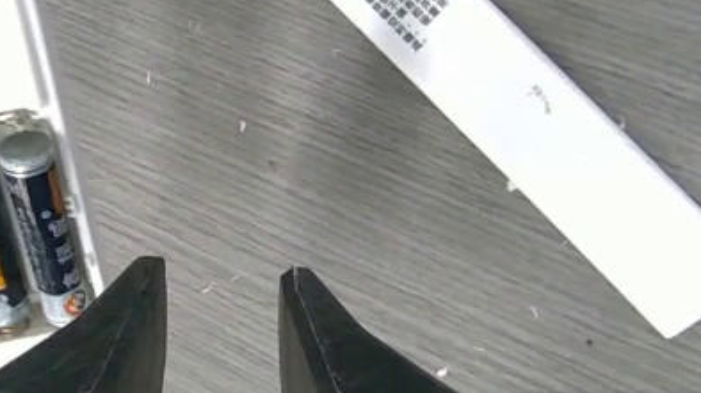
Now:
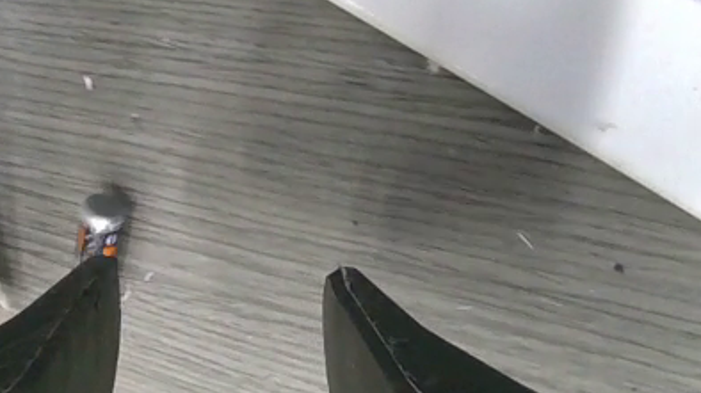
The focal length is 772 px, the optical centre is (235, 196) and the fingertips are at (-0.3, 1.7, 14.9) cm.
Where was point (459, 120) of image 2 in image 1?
[516, 225]
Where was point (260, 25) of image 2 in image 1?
[398, 127]
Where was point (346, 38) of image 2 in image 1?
[456, 153]
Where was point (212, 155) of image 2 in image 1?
[325, 203]
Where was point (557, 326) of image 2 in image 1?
[538, 372]
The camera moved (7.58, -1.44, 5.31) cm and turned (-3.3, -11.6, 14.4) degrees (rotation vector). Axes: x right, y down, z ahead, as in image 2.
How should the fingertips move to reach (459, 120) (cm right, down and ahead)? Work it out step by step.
In image 1: (516, 225)
Lens distortion: small
With the camera's turn undone = (516, 225) rotated by (3.3, 11.6, -14.4) degrees = (701, 82)
Shift in x = 701 - 459 = 242 px
Pixels from centre = 701 - 235 = 466 px
Depth = (focal length · move right - pixels from centre · move ahead) / shift = (772 · 7.58 - 466 · 5.31) / 242 = (5851.76 - 2474.46) / 242 = 3377.3 / 242 = 14.0 cm
Right of the camera = (x - centre x) · depth / focal length = (459 - 235) · 14.0 / 772 = 4.1 cm
Down from the camera = (y - centre y) · depth / focal length = (120 - 196) · 14.0 / 772 = -1.4 cm
From the fingertips = (right, down, depth) - fingertips = (4.1, -1.4, 14.0) - (-0.3, 1.7, 14.9) = (4.4, -3.1, -0.9) cm
Would closing now pinch that exact spot? no
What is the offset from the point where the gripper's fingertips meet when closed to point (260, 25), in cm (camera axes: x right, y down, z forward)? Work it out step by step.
In image 1: (398, 127)
Lens distortion: small
With the camera's turn undone = (398, 127) rotated by (3.3, 11.6, -14.4) degrees = (541, 14)
Shift in x = 541 - 260 = 281 px
Pixels from centre = 541 - 235 = 306 px
Depth = (focal length · move right - pixels from centre · move ahead) / shift = (772 · 7.58 - 306 · 5.31) / 281 = (5851.76 - 1624.86) / 281 = 4226.9 / 281 = 15.0 cm
Right of the camera = (x - centre x) · depth / focal length = (260 - 235) · 15.0 / 772 = 0.5 cm
Down from the camera = (y - centre y) · depth / focal length = (25 - 196) · 15.0 / 772 = -3.3 cm
From the fingertips = (right, down, depth) - fingertips = (0.5, -3.3, 15.0) - (-0.3, 1.7, 14.9) = (0.8, -5.0, 0.1) cm
Would closing now pinch that exact spot? no
